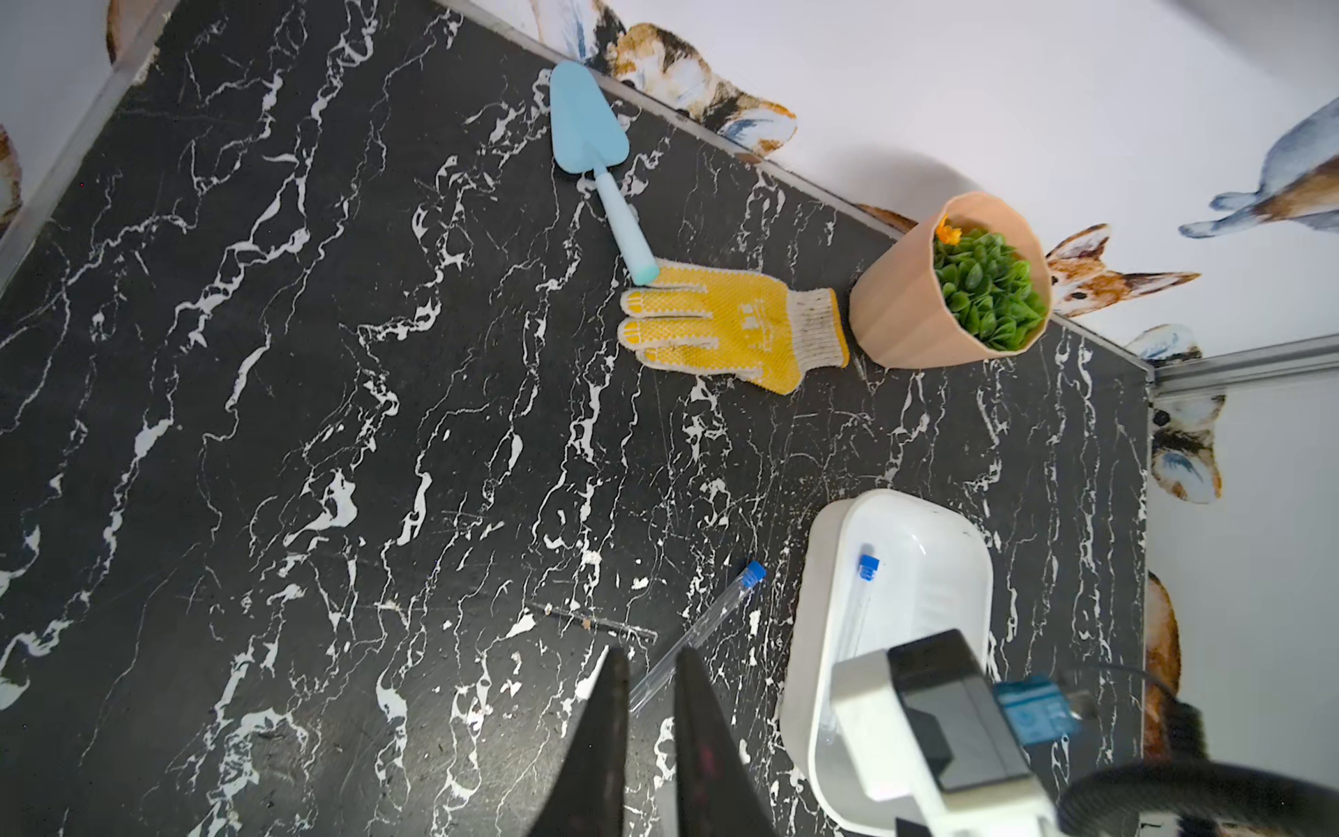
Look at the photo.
**Tell me the distance from the viewpoint to the white tray at pixel (932, 579). [cm]**
46.2

**Teleop here, how wide is the yellow glove at pixel (708, 321) so I can set the jaws, in cm?**
10.3

**The yellow glove at pixel (708, 321) — depth, in cm?**
43.2

**How much length does the yellow glove at pixel (708, 321) have, in cm?**
23.4

**What is the Euclidean distance between the light-blue trowel at pixel (588, 132) and the potted plant at pixel (923, 323), in cm?**
33.5

